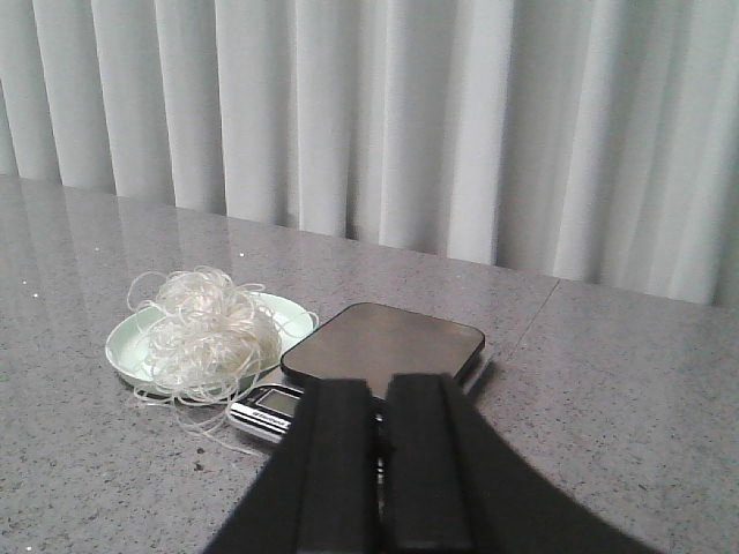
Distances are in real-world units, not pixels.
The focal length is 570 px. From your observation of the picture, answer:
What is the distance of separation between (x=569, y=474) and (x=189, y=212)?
743 millimetres

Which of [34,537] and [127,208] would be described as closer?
[34,537]

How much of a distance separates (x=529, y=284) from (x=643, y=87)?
26.0cm

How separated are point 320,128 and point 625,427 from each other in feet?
1.940

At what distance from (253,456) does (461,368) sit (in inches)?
6.86

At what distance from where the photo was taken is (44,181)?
3.741 ft

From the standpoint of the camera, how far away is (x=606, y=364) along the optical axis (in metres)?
0.539

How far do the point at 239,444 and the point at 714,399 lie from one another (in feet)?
1.297

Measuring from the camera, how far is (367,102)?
830mm

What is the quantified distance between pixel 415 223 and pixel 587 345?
1.141ft

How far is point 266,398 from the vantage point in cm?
44.0

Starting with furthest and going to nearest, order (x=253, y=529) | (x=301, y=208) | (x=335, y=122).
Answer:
1. (x=301, y=208)
2. (x=335, y=122)
3. (x=253, y=529)

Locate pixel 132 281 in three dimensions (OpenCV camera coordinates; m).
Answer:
(-0.282, 0.021, 0.690)

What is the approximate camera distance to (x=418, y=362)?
0.465m

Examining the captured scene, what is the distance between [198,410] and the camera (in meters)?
0.460

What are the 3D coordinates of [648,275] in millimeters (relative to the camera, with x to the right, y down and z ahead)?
(351, 14, 713)

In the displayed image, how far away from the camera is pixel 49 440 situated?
1.394 ft

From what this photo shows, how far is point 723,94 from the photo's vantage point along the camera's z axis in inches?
23.72

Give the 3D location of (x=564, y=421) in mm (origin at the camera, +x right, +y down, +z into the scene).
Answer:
(158, 126, 455)

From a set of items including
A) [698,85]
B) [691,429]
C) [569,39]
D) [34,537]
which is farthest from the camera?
[569,39]

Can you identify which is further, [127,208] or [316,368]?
[127,208]

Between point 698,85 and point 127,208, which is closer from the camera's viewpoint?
point 698,85

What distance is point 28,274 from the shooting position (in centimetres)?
70.7
